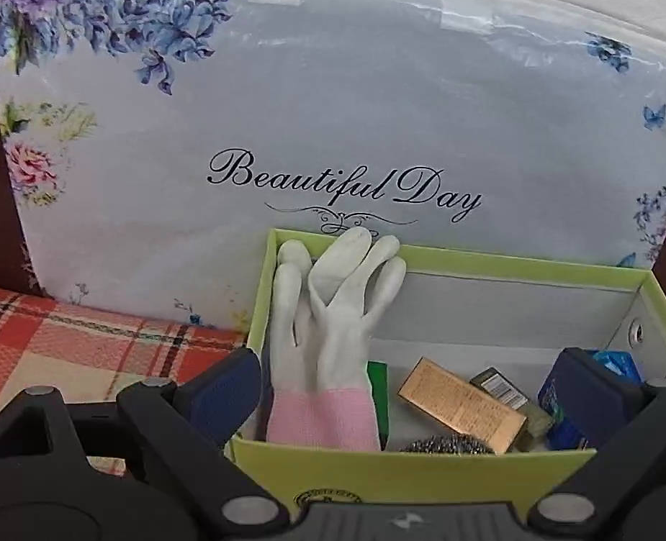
If you measured straight from the light green open box at (415, 475) to the tan carton at (461, 403) with a ruler, what would you get? Roughly is fine.
approx. 3 in

The tan carton at (461, 403) — depth? Roughly is fine.
approx. 12 in

In terms of distance from the camera, does the light green open box at (415, 475) exceed the surface at (53, 93)?
no

